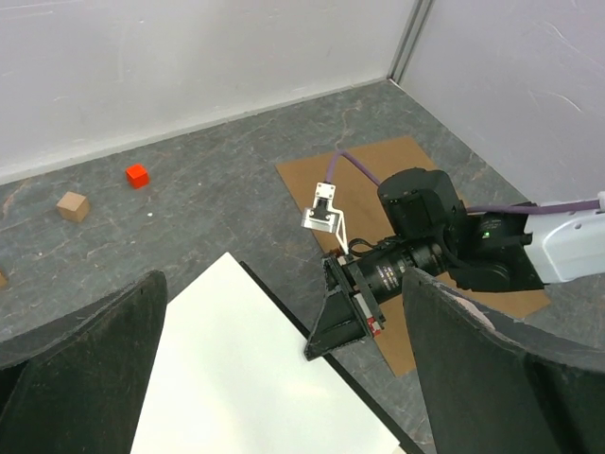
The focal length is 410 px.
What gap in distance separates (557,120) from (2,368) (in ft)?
2.829

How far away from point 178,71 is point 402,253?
485mm

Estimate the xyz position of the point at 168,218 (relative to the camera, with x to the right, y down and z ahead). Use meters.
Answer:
(-0.206, -0.012, 0.620)

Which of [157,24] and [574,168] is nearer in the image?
[157,24]

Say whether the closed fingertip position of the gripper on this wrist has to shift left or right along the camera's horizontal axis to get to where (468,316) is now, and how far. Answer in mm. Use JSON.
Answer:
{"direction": "right", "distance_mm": 47}

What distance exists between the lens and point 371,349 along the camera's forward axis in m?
0.552

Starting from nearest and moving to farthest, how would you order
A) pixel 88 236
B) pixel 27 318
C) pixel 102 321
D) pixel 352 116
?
pixel 102 321, pixel 27 318, pixel 88 236, pixel 352 116

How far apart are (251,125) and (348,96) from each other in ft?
0.789

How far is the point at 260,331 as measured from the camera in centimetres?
53.8

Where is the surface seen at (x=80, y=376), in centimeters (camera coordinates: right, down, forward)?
(-4.8, 3.2, 8.5)

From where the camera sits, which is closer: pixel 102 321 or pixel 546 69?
pixel 102 321

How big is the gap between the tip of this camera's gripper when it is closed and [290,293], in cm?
43.8

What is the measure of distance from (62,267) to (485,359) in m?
0.585

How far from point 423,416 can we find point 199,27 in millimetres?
647

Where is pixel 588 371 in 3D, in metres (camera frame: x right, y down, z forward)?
(0.042, 0.021, 0.060)

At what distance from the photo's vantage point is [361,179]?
743 mm

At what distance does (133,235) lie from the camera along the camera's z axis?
0.592 metres

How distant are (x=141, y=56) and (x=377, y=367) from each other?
1.876 feet

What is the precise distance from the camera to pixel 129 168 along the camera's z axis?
63.4cm

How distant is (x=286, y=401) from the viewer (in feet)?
1.611

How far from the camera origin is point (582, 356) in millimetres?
75

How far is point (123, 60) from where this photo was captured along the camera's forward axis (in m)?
0.607

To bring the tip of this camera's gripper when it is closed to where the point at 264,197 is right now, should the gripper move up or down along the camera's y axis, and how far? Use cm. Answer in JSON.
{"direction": "up", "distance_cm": 6.9}

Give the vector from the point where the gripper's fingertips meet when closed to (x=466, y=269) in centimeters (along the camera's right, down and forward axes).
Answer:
(17.0, 2.3, 26.3)

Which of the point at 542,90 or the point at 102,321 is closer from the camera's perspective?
the point at 102,321

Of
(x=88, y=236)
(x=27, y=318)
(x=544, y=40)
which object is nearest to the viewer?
(x=27, y=318)

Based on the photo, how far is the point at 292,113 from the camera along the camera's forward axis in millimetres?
825
